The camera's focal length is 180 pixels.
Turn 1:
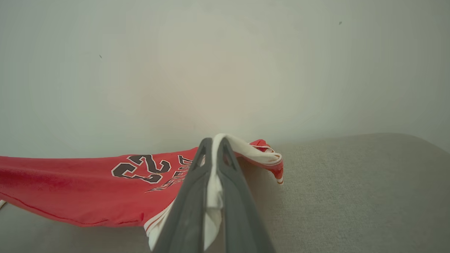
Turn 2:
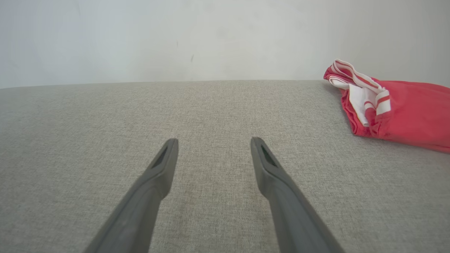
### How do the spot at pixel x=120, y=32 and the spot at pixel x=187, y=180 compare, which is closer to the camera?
the spot at pixel x=187, y=180

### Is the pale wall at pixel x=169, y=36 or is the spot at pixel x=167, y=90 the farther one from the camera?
the pale wall at pixel x=169, y=36

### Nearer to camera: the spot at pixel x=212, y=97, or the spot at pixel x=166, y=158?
the spot at pixel x=166, y=158

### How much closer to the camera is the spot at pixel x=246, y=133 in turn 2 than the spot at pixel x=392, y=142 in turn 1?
15.1 centimetres

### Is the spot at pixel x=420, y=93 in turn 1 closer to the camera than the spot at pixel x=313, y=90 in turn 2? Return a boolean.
false

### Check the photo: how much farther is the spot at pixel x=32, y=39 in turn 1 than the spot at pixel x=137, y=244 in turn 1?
22.5 centimetres

